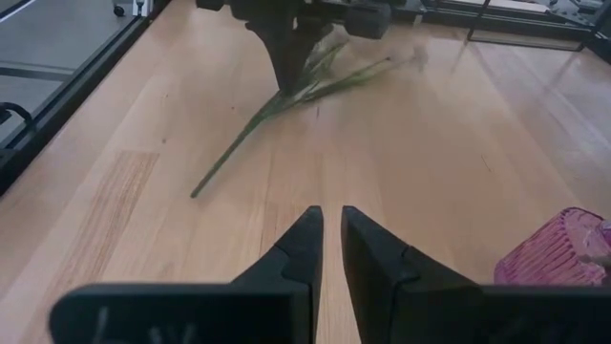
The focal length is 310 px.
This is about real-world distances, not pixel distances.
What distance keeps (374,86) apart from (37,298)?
1.157 feet

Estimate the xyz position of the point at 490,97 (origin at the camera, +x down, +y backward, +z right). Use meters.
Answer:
(-0.090, -0.385, 0.232)

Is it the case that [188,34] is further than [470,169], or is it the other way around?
[188,34]

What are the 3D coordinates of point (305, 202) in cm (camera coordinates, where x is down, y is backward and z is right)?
(2.5, -24.3, 0.1)

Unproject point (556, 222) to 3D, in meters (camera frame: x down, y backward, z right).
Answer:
(0.030, -0.174, 0.143)

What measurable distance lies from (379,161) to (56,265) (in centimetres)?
25.1

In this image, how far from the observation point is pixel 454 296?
0.043 meters

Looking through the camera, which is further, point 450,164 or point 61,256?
point 450,164

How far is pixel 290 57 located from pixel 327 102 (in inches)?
2.46

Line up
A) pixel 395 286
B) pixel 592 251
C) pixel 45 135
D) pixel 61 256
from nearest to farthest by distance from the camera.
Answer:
pixel 395 286, pixel 592 251, pixel 61 256, pixel 45 135

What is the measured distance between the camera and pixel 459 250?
229 mm

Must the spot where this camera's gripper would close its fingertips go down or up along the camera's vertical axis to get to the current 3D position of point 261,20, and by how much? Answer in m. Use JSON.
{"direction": "up", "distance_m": 0.155}

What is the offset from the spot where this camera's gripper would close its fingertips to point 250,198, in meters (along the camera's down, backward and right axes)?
(0.003, -0.131, -0.053)

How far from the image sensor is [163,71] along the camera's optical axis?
0.346 meters

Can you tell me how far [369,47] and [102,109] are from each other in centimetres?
34.3

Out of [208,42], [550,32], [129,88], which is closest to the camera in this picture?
[129,88]

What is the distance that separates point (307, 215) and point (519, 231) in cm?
23.2

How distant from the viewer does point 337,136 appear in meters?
0.302

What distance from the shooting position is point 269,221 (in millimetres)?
228

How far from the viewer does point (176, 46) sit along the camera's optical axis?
0.386m

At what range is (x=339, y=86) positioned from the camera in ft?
1.185

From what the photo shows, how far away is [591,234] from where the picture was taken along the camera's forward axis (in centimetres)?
15.9

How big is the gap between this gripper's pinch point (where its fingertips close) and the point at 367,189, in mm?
156

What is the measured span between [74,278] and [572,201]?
0.394 metres

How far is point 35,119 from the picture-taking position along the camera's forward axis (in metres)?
0.266

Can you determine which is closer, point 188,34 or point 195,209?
point 195,209

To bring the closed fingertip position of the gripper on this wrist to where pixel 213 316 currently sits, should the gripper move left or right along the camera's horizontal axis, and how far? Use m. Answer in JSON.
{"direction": "left", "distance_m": 0.021}
